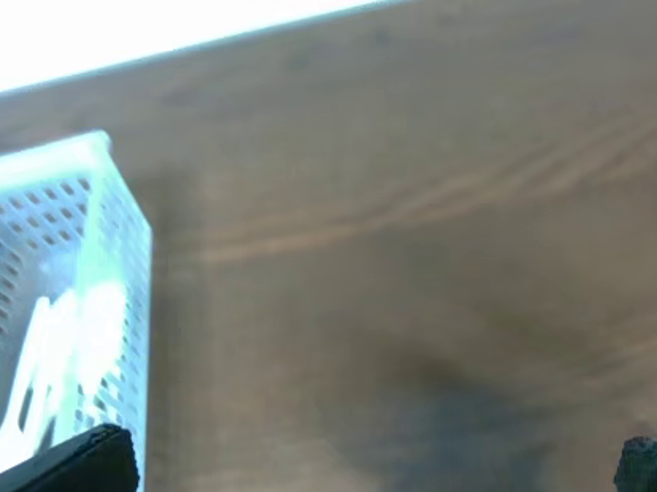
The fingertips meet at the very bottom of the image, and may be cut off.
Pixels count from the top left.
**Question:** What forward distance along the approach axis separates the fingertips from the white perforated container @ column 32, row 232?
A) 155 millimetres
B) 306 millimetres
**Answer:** B

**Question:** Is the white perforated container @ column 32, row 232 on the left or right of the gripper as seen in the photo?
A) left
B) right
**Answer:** A

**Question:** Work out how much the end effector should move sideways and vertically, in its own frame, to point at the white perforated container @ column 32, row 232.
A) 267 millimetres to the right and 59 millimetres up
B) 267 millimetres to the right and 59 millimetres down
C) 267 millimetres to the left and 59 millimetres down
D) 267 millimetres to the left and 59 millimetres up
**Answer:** C

